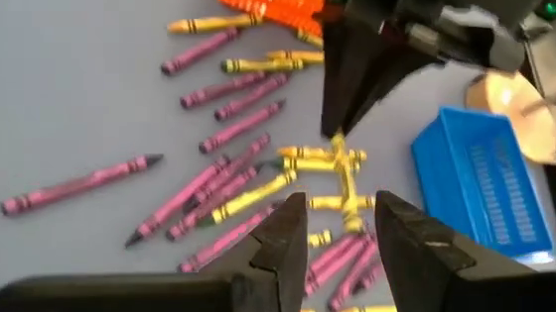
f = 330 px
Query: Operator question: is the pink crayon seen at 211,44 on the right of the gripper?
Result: no
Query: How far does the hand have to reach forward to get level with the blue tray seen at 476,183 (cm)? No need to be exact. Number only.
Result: 25
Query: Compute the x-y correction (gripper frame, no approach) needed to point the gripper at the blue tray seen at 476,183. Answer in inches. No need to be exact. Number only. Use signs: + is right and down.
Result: 7, 4
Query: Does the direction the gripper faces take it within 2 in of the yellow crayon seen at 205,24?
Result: no
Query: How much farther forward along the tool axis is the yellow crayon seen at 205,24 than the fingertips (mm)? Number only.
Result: 211
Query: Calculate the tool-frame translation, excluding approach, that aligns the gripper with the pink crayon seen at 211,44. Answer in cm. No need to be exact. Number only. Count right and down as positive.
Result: -9, -5
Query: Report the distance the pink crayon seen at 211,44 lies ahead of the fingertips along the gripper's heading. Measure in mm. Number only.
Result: 202
